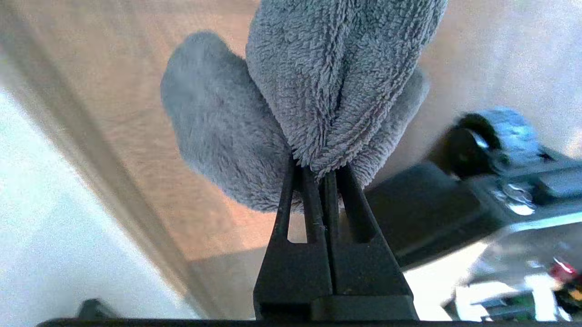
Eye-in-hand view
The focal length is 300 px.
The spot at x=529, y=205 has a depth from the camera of 33.1 centimeters.
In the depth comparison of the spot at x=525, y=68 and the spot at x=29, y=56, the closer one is the spot at x=29, y=56.
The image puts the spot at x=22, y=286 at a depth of 30.8 centimeters.
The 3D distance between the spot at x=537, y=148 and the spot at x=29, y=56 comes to 65.9 centimeters.
